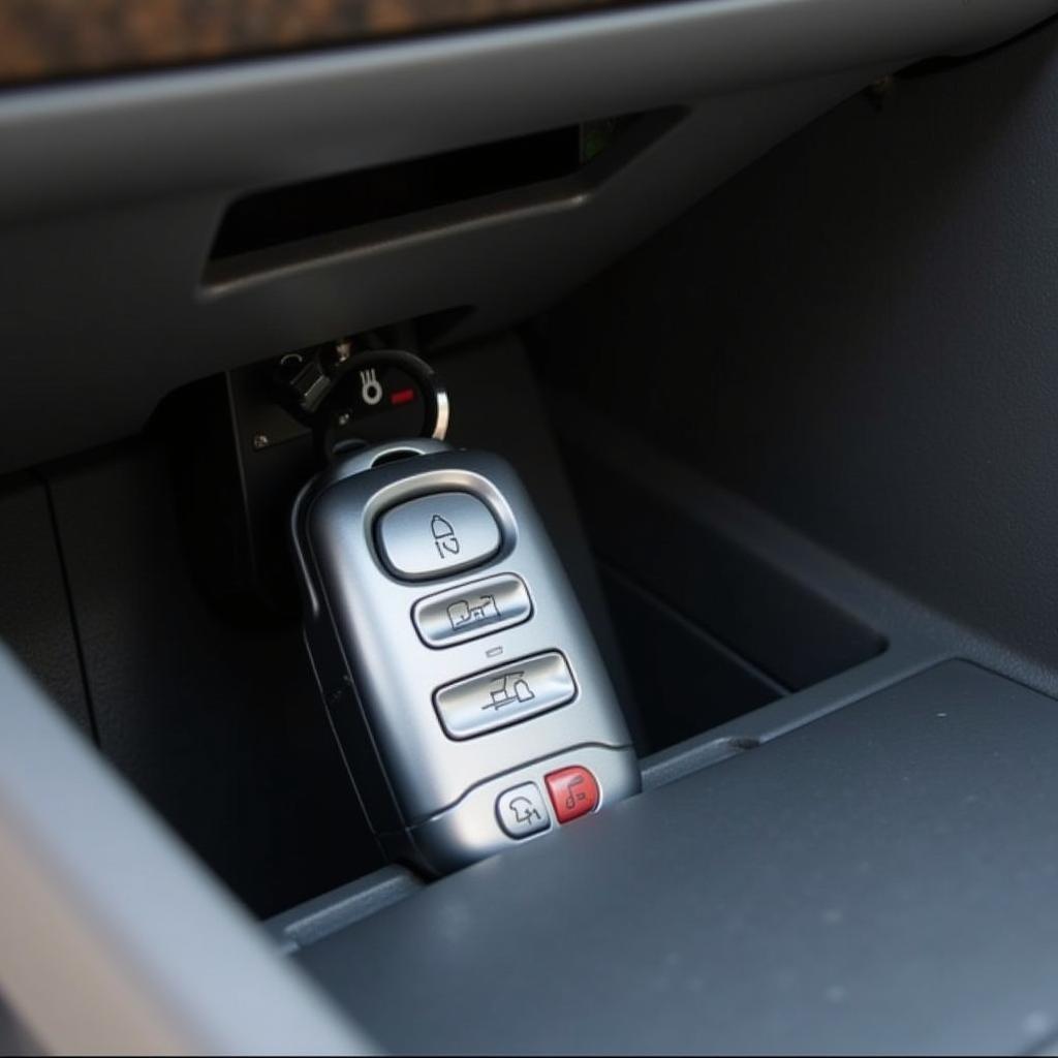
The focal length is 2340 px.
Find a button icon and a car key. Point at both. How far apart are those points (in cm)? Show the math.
Button icon: pixel (504, 695), depth ≈ 38.0 cm
Car key: pixel (454, 654), depth ≈ 38.1 cm
Difference across the image ≈ 1.1 cm
Depth difference = 38.1 − 38.0 = 0.1 cm
Total distance = √(difference across the image² + depth difference²) = √(1.1² + 0.1²) = 1.1 cm
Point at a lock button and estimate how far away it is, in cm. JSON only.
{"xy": [437, 535], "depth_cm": 38.9}
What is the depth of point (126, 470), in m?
0.445
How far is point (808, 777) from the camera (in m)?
0.362
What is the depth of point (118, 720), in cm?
44.4
